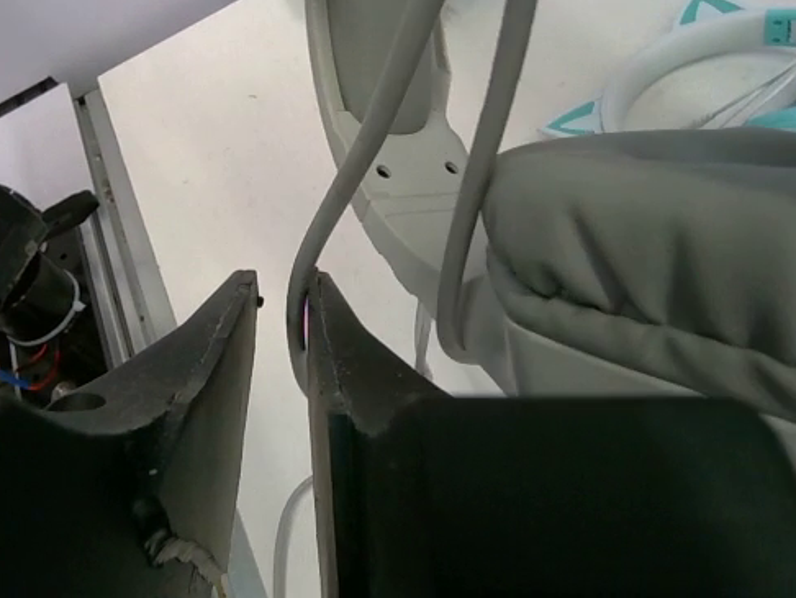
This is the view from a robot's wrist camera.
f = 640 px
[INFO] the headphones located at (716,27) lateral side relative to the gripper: right
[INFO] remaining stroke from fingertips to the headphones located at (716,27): 11.9 in
